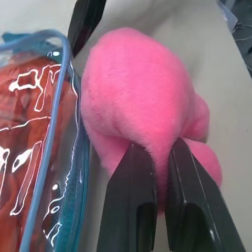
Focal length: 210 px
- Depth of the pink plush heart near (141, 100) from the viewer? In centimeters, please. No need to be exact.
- About 8 cm from the camera.
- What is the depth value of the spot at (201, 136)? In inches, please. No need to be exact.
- I'd say 6 in.
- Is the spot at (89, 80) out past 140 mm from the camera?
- No
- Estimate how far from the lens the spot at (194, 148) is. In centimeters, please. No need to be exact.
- The spot at (194, 148) sits about 9 cm away.
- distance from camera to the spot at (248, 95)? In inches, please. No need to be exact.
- Roughly 7 in from the viewpoint.
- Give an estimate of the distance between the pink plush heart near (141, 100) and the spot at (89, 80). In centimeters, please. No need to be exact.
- Approximately 3 cm.
